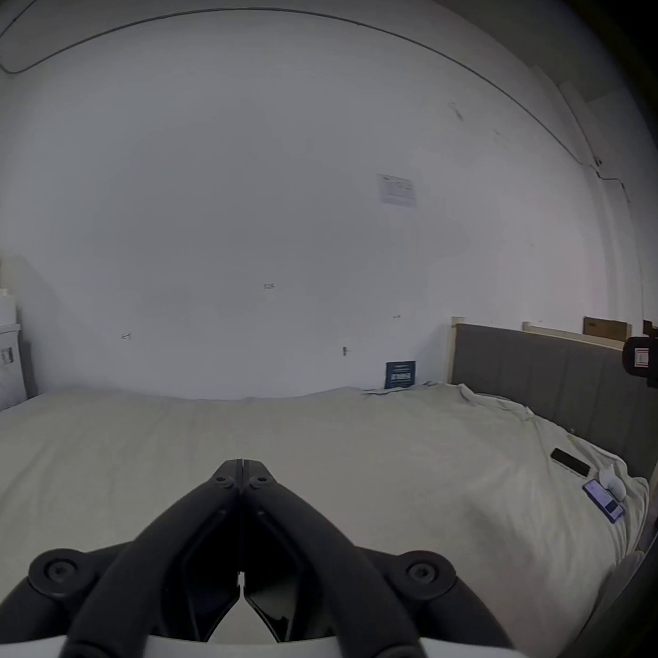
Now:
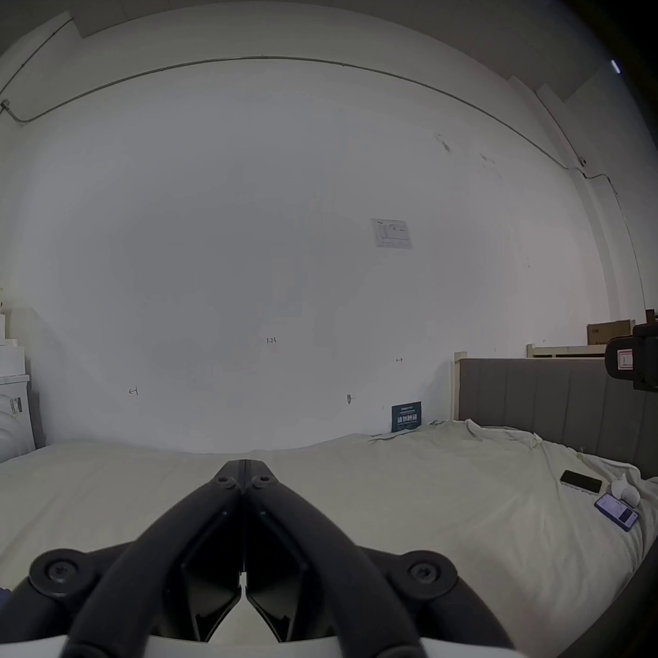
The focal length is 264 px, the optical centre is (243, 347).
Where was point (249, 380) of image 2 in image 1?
[245, 326]
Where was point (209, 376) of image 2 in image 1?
[204, 320]
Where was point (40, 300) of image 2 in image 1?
[31, 248]
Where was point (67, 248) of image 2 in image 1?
[60, 193]
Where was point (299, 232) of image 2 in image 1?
[303, 180]
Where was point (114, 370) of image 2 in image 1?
[107, 315]
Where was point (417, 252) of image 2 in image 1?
[422, 213]
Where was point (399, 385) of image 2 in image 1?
[394, 341]
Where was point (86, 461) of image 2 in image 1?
[78, 409]
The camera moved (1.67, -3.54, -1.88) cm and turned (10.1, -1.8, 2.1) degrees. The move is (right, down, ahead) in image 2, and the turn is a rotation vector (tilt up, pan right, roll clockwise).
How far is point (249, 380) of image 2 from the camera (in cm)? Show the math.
Same point in image 1: (245, 326)
Lens distortion: small
With the camera's turn undone = (245, 326) rotated by (-10.1, 1.8, -2.1) degrees = (253, 372)
Shift in y = 372 - 380 = -8 px, too small to triangulate
Estimated depth ~ 112.2 cm
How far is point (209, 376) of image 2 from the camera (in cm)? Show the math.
Same point in image 1: (204, 320)
Lens distortion: small
With the camera's turn undone = (204, 320) rotated by (-10.1, 1.8, -2.1) degrees = (212, 368)
Shift in y = 368 - 376 = -8 px, too small to triangulate
Estimated depth ~ 112.9 cm
